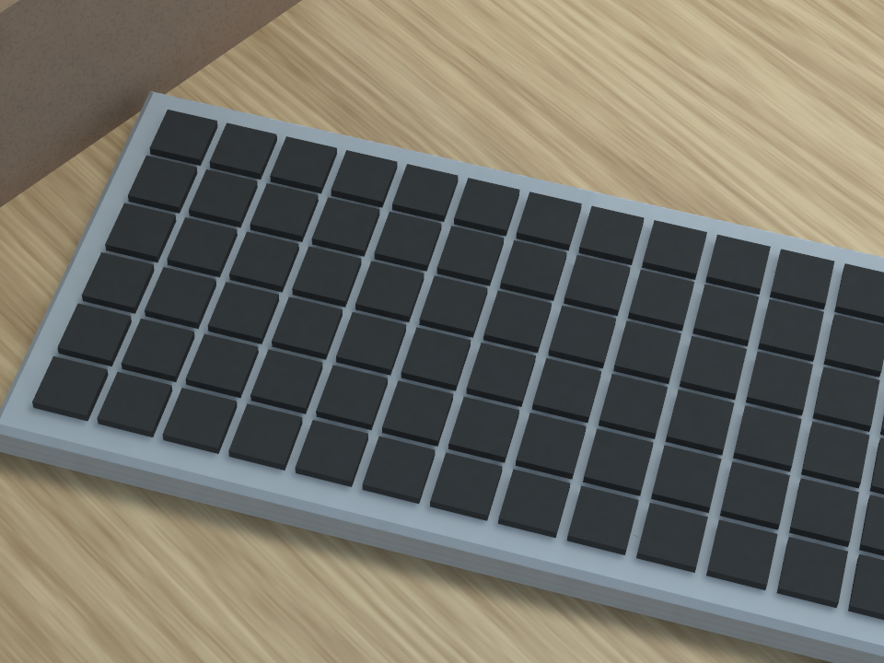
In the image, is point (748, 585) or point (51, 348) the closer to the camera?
point (748, 585)

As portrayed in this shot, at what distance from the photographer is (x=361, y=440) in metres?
0.578

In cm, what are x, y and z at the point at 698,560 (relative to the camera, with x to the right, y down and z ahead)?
(6.8, 6.1, 56.3)

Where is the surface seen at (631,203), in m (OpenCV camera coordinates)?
(0.057, -0.038, 0.632)

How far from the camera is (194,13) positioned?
0.656m

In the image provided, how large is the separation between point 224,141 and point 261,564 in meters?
0.138

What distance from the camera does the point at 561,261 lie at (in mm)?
615

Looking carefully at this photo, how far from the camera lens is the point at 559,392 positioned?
0.589 metres

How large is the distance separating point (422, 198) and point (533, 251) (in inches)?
1.49

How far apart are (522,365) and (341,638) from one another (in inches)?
3.66

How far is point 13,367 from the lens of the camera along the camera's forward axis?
0.610 m

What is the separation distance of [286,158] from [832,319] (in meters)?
0.168

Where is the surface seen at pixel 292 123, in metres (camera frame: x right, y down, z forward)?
(-0.046, -0.064, 0.648)

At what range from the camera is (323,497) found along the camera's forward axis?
1.873 ft

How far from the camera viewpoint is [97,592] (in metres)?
0.569

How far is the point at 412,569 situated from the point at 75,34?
186 millimetres

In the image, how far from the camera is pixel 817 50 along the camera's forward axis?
688 millimetres

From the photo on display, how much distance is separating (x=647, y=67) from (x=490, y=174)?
3.09 inches

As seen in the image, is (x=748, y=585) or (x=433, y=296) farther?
(x=433, y=296)

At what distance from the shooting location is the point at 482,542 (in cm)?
56.4
